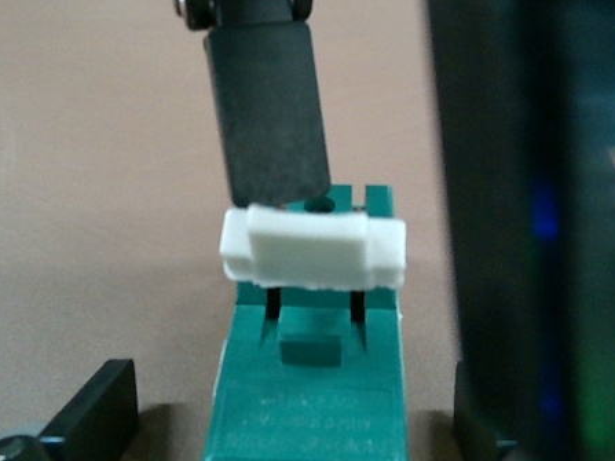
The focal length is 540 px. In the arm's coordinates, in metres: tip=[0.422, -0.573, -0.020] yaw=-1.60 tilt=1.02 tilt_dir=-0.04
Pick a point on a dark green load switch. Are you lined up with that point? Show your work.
Dark green load switch: at (306, 405)
Where the gripper would land if it went straight down: (296, 393)
Offset right in the picture ≈ 0.005 m
Offset up in the picture ≈ -0.028 m
Picture right, in the arm's axes = (cos(yaw), sin(yaw)) = (cos(-1.60), sin(-1.60)) = (-0.029, -1.000)
Picture up, in the arm's axes = (-sin(yaw), cos(yaw)) = (1.000, -0.029)
Move = offset right * picture right + offset up * picture up = 0.005 * (-0.029, -1.000) + (-0.028) * (1.000, -0.029) = (-0.028, -0.004) m
Target = tip + move = (0.422, -0.573) + (-0.028, -0.004) = (0.394, -0.577) m
Distance to move = sqrt((-0.028)^2 + (-0.004)^2) = 0.028 m
Lined up (within 0.02 m)? 0.028 >= 0.02, so no
